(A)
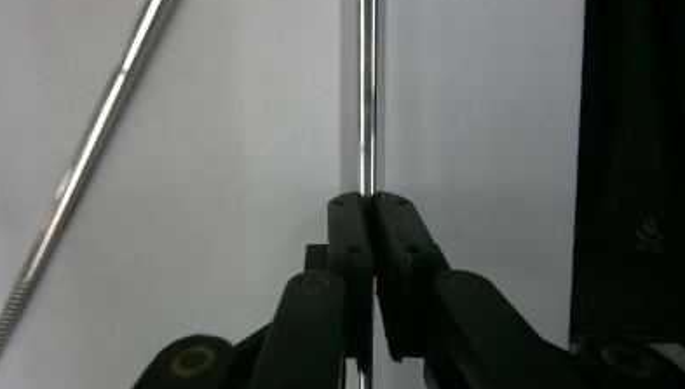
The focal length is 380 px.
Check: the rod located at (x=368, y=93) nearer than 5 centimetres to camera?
nope
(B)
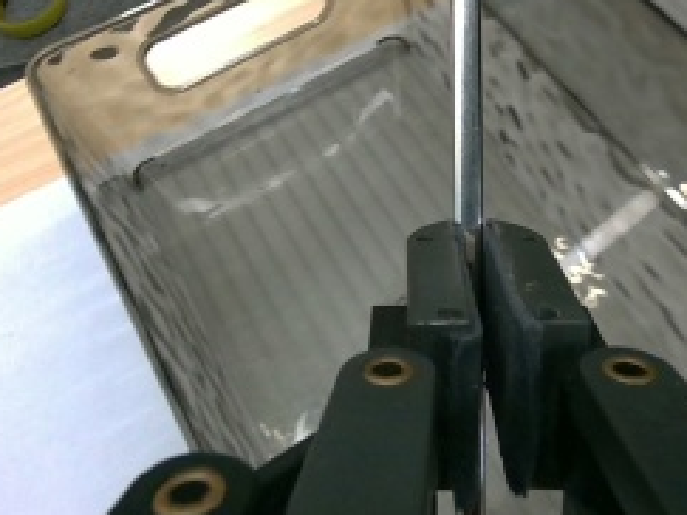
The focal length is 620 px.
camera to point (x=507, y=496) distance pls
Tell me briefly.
Around 21.4 centimetres.
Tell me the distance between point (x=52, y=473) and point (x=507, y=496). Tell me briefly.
Looks like 16.8 centimetres.
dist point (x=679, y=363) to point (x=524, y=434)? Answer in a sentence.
My estimate is 17.7 centimetres.
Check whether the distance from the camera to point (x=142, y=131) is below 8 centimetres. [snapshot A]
nope
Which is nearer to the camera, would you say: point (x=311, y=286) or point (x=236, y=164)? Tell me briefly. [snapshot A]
Point (x=311, y=286), it seems.
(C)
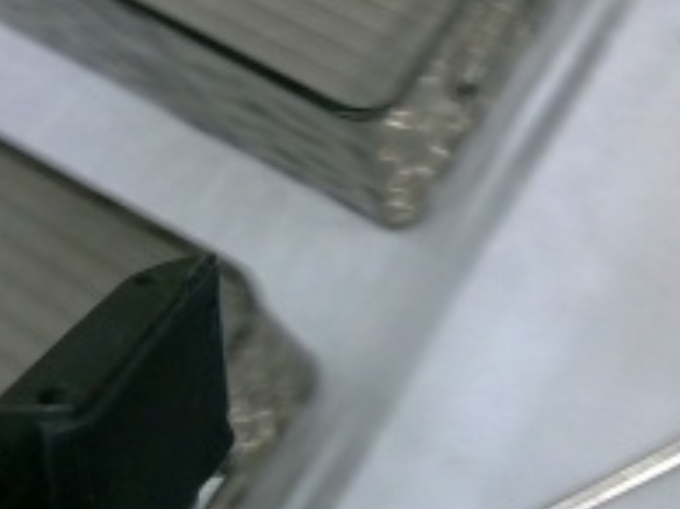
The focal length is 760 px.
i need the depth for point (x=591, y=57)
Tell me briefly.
25.3 centimetres from the camera.
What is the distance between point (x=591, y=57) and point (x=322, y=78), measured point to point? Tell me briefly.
Somewhere around 9.4 centimetres.
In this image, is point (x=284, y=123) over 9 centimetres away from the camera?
yep
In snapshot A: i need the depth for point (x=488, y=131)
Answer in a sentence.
I'd say 11.2 centimetres.
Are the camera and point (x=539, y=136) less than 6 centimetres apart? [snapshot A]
nope
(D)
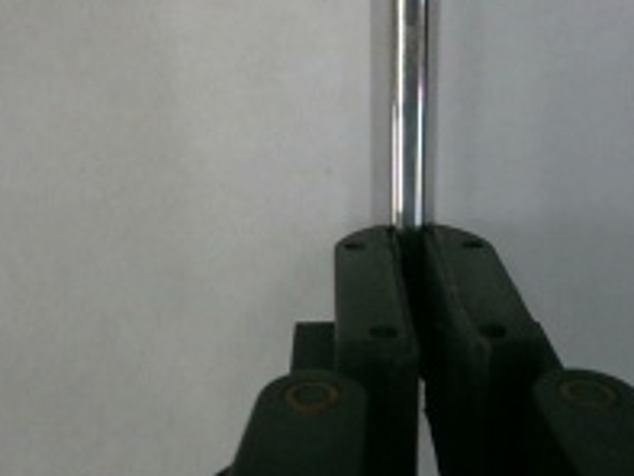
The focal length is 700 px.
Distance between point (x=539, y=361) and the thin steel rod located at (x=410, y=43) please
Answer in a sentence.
It comes to 5.5 centimetres.
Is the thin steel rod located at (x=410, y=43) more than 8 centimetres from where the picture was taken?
yep
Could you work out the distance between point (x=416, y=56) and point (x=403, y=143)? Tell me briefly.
Estimated: 1.3 centimetres.
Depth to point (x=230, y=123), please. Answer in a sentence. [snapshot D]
I'd estimate 10.9 centimetres.
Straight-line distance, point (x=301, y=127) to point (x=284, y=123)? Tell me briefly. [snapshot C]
Best guess: 0.9 centimetres.
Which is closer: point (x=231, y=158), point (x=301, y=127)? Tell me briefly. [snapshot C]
Going with point (x=301, y=127).
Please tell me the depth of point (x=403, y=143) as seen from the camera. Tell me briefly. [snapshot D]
Roughly 10.8 centimetres.
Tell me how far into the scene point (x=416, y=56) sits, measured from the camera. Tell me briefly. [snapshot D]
Approximately 10.5 centimetres.
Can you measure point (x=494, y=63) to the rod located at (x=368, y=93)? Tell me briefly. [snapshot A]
Just about 3.7 centimetres.
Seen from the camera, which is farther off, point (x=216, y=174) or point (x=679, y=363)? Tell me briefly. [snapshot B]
Point (x=216, y=174).
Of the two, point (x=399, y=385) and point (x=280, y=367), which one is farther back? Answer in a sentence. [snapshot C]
That would be point (x=399, y=385).
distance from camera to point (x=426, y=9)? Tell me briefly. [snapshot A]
Somewhere near 10.8 centimetres.
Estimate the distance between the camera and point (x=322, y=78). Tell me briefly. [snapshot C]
26.7 centimetres, roughly.
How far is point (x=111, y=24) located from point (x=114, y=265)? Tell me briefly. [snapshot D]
3.8 centimetres
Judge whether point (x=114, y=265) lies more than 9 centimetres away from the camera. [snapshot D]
yep
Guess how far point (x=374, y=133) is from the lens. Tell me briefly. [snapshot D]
Roughly 10.8 centimetres.
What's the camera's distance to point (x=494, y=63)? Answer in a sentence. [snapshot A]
It's about 10.9 centimetres away.
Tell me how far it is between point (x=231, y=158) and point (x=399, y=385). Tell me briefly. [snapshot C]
approx 9.8 centimetres
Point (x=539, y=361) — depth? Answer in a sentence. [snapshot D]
The camera is 7.2 centimetres from point (x=539, y=361).
